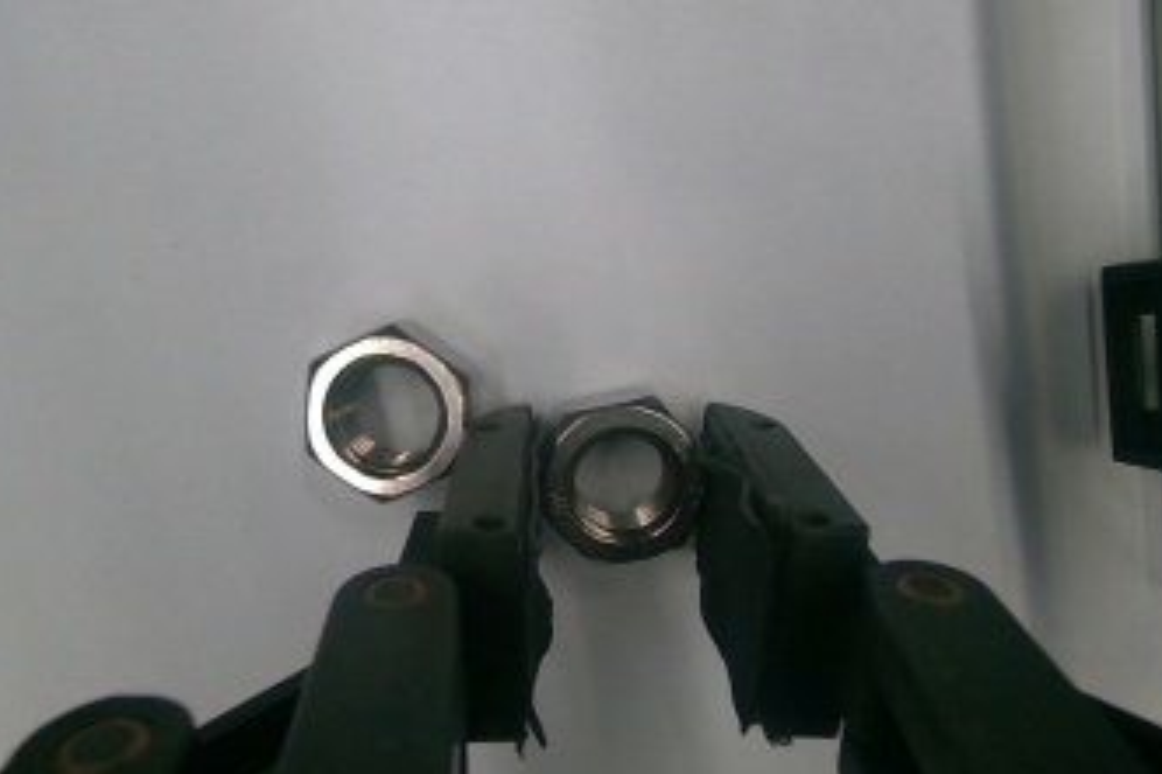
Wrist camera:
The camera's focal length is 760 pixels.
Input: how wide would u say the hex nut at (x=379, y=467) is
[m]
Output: 0.022
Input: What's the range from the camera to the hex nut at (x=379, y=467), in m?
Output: 0.100
